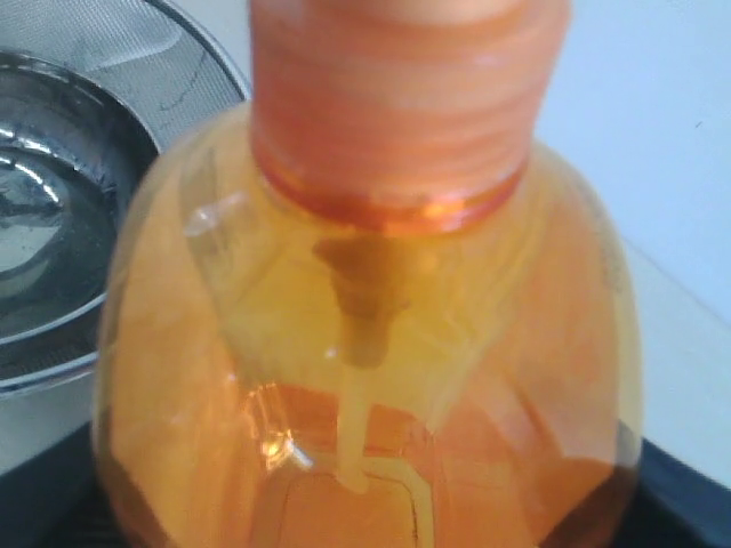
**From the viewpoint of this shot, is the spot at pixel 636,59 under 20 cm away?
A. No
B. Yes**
A

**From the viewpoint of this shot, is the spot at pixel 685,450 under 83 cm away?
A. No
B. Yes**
B

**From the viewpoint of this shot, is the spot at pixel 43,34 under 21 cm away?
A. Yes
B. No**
B

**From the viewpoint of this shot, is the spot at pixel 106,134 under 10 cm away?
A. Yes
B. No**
B

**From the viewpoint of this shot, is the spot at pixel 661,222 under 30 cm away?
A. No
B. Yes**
A

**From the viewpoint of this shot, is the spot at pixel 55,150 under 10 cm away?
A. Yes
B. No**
B

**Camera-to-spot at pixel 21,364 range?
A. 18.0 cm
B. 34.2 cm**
A

